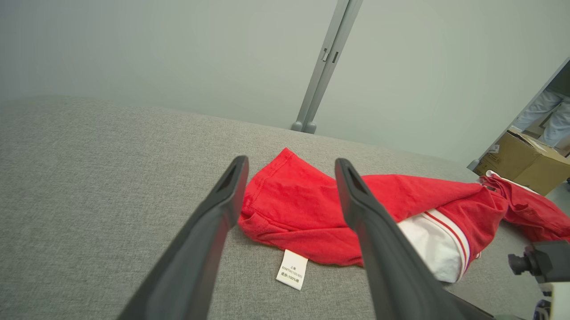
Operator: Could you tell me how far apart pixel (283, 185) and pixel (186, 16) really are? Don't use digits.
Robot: forty-six centimetres
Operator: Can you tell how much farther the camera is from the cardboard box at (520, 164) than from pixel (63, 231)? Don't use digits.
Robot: seventy-four centimetres
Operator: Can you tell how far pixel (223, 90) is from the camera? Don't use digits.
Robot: fifty-nine centimetres
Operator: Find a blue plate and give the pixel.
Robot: no blue plate in view
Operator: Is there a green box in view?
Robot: no
